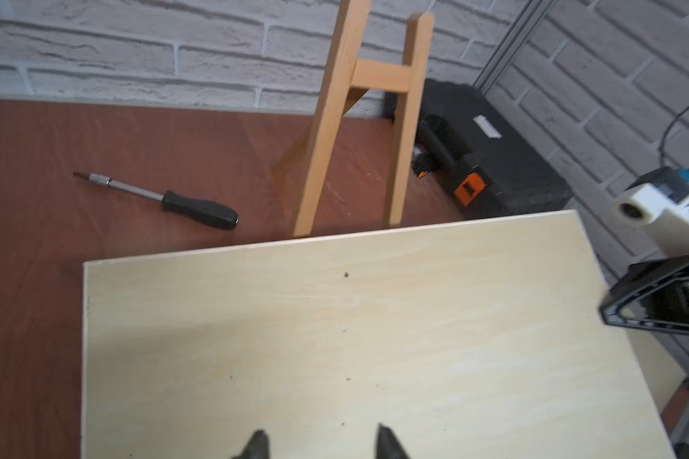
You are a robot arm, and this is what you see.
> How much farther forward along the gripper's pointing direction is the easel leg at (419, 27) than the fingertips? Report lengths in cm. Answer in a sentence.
Counting only the direction the gripper points, the easel leg at (419, 27) is ahead of the jaw tips by 24.3 centimetres.
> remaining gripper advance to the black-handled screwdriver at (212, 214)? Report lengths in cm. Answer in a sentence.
Looking down the gripper's axis, the fingertips are behind the black-handled screwdriver at (212, 214) by 28.7 centimetres.
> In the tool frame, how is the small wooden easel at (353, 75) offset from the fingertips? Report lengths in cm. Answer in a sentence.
Measured from the fingertips in the end effector's frame, the small wooden easel at (353, 75) lies 2.3 centimetres to the right, 10.7 centimetres up and 21.5 centimetres forward.
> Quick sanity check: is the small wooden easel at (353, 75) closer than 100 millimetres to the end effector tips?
no
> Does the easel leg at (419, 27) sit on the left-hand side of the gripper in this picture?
no
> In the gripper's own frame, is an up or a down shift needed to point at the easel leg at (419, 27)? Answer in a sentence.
For pointing at the easel leg at (419, 27), the required vertical shift in the gripper frame is up.
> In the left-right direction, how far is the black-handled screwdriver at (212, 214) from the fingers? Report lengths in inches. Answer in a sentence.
The lateral shift required before the jaws line up with the black-handled screwdriver at (212, 214) is 5.3 inches to the left.
